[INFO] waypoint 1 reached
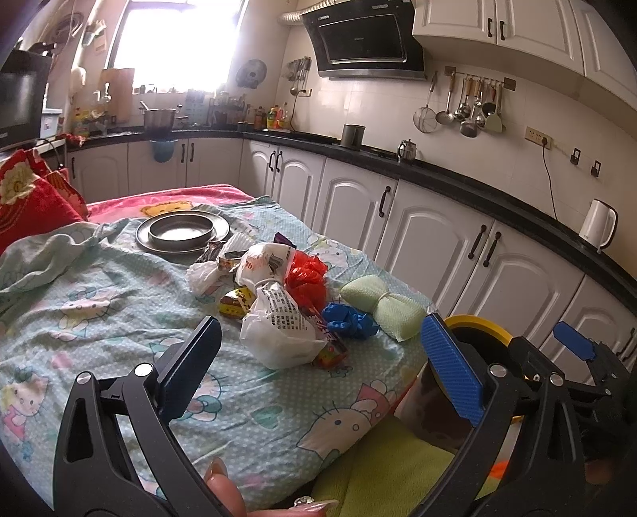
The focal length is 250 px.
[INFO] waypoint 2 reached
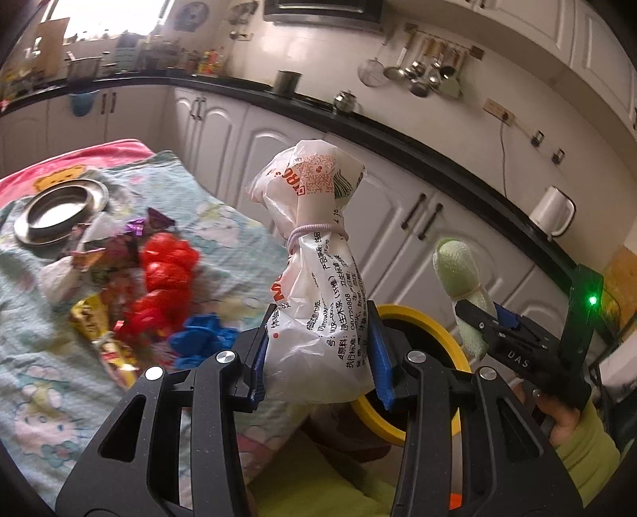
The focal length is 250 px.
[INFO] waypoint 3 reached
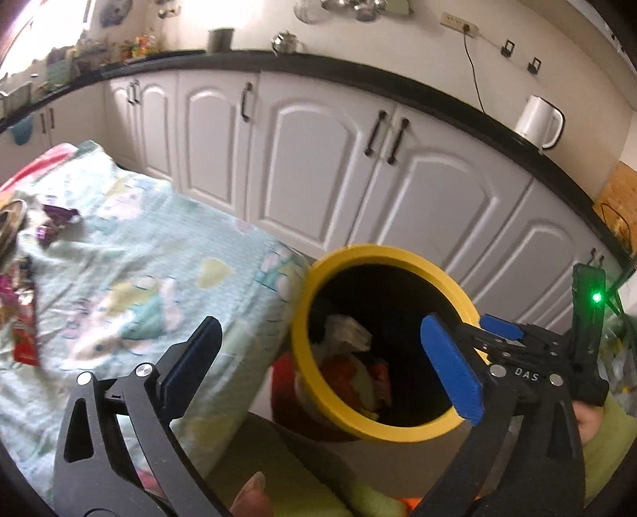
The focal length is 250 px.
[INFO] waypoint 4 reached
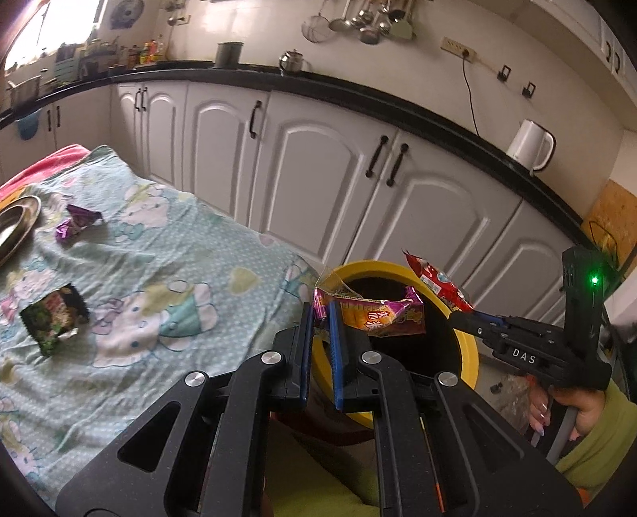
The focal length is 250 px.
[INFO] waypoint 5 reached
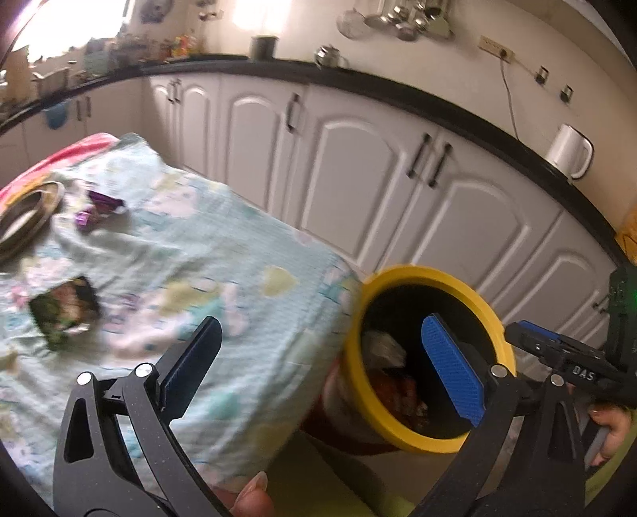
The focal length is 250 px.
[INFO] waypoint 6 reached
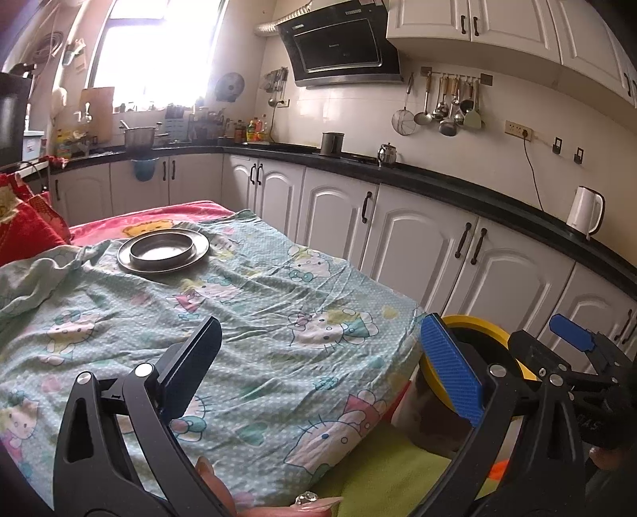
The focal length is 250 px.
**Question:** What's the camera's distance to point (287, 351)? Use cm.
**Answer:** Depth: 27.3 cm.

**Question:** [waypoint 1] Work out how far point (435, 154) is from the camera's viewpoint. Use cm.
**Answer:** Estimated at 122.9 cm.

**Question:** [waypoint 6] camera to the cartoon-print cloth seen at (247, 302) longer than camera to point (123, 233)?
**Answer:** no

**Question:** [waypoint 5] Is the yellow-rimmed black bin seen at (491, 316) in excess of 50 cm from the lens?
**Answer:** no

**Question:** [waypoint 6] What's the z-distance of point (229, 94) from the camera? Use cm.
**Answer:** Looks like 183.1 cm.

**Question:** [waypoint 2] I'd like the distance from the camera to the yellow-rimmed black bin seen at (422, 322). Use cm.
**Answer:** It's 44.5 cm away.

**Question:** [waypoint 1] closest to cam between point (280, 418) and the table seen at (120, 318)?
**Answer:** Point (280, 418) is nearer the lens.

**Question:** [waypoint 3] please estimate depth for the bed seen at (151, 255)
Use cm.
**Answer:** The camera is 20.1 cm from the bed seen at (151, 255).

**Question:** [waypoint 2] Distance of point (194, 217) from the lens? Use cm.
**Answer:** The depth is 36.2 cm.

